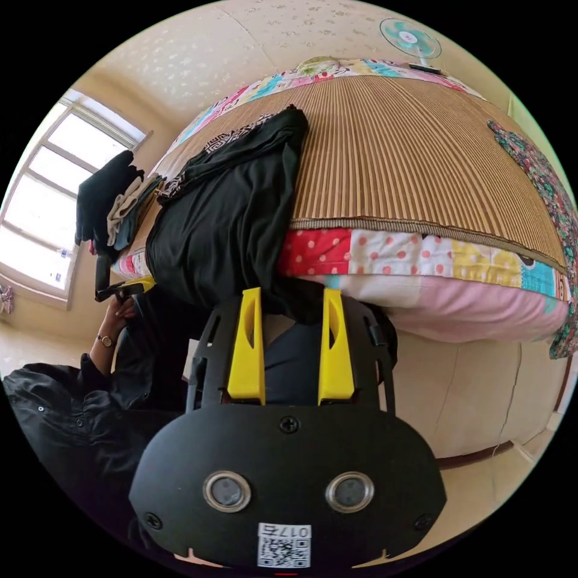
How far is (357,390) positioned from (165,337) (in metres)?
0.559

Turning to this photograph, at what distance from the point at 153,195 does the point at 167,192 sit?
13.39 inches

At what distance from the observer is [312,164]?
0.218m

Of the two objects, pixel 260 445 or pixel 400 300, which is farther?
pixel 400 300

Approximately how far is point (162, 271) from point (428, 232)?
491 millimetres

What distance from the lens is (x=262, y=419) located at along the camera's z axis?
46mm

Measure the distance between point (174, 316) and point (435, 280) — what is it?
0.634 m

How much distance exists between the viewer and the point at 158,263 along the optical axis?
0.336m

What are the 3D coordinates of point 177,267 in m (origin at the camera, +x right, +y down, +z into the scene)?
(-0.223, -0.058, 0.297)

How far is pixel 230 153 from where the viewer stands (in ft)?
0.918

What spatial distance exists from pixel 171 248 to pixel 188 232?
66 mm

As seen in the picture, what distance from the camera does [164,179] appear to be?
1.794ft

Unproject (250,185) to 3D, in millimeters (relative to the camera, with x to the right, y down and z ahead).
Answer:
(-62, -182, 241)

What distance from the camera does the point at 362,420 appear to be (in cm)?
4.4

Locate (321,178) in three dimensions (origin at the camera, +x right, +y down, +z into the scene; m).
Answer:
(0.047, -0.165, 0.203)

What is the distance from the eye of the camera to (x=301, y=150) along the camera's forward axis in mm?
237

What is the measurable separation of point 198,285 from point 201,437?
0.961 ft

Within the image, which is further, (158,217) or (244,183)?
(158,217)

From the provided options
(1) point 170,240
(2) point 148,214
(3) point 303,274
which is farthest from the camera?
(2) point 148,214

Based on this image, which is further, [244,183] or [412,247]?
[244,183]

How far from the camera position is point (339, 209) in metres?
0.180

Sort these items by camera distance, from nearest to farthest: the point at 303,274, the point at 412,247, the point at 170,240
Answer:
the point at 412,247 < the point at 303,274 < the point at 170,240

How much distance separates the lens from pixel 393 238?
0.156 m
